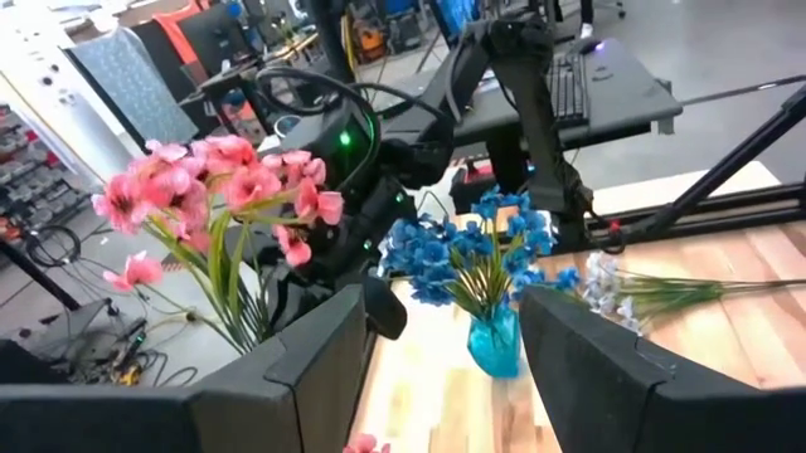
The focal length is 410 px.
How far forward is the pink flower near (121, 205), measured from the fingertips along where the gripper points?
11.6 cm
In this wrist-cam shot, is the pink flower near (121, 205) on the left or the right side of the fingers?
left
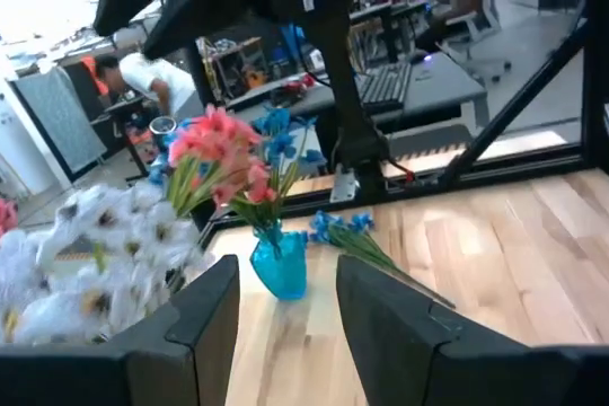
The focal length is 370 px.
How far forward is the teal vase near (279, 254), measured from the fingertips along where the gripper points?
39.3 cm
